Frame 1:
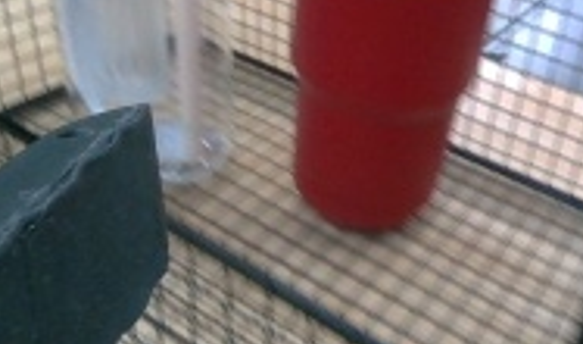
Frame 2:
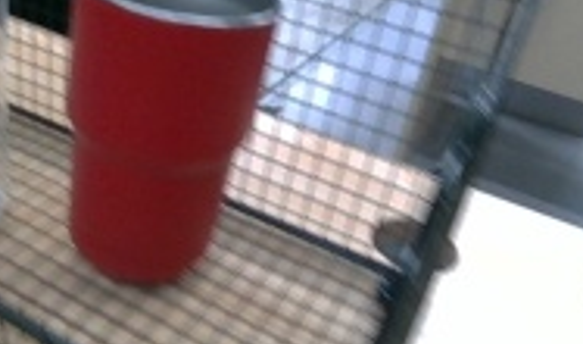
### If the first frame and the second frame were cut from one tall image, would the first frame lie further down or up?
down

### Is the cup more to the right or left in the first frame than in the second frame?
right

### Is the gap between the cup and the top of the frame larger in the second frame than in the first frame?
yes

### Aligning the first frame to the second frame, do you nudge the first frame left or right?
left

